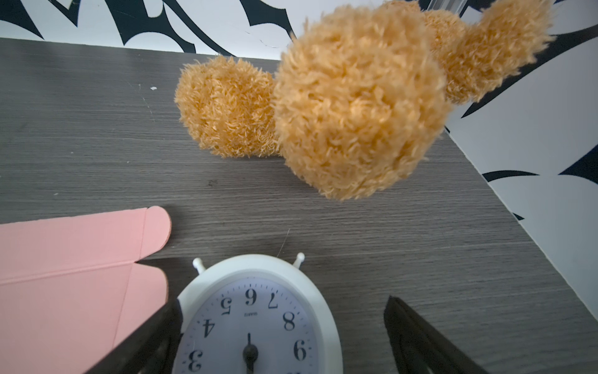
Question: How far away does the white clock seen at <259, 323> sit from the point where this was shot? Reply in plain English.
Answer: Relative to the camera, the white clock seen at <259, 323> sits at a depth of 10.3 cm.

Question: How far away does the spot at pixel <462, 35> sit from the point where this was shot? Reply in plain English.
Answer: Relative to the camera, the spot at pixel <462, 35> sits at a depth of 15.3 cm.

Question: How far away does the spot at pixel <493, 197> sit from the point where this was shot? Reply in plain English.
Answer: Relative to the camera, the spot at pixel <493, 197> sits at a depth of 22.6 cm.

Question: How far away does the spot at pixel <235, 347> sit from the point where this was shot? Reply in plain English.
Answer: Relative to the camera, the spot at pixel <235, 347> sits at a depth of 9.8 cm.

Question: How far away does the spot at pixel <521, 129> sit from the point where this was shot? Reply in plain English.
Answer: Relative to the camera, the spot at pixel <521, 129> sits at a depth of 26.4 cm.

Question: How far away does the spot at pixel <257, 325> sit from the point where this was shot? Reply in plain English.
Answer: Relative to the camera, the spot at pixel <257, 325> sits at a depth of 10.3 cm.

